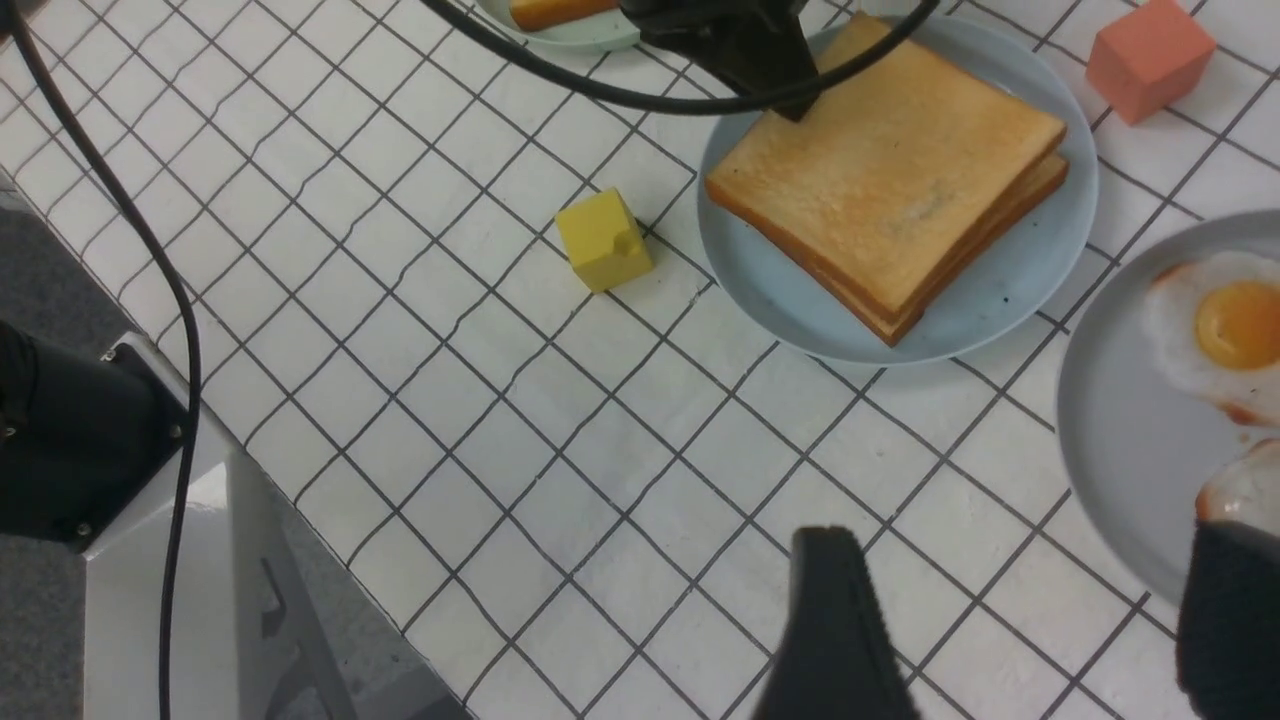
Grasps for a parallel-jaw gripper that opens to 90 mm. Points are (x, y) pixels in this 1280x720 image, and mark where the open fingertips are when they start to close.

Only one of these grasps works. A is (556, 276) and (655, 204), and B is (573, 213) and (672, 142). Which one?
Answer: A

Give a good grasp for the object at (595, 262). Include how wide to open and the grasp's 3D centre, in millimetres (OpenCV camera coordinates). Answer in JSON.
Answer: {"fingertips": [[562, 271], [659, 227]], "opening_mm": 57, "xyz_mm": [-26, -67, 478]}

